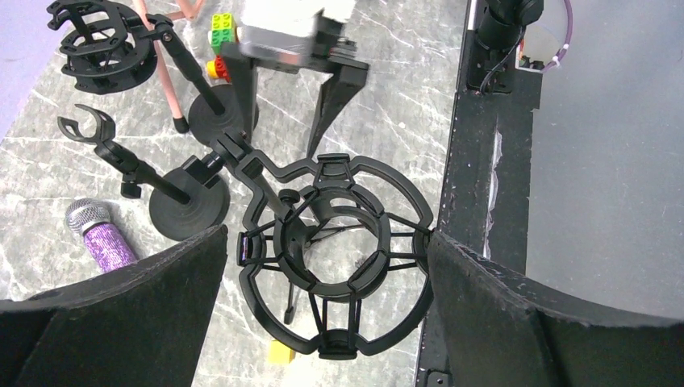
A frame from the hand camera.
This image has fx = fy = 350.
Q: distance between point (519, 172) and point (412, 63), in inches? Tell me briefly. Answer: approx 10 in
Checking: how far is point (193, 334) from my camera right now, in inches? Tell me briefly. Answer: Point (193, 334) sits about 5 in away.
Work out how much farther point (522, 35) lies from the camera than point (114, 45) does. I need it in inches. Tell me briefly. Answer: About 8 in further away.
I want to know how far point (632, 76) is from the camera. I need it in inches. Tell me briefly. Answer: Roughly 21 in from the viewpoint.
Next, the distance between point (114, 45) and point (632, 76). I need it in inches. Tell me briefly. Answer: Best guess: 28 in.
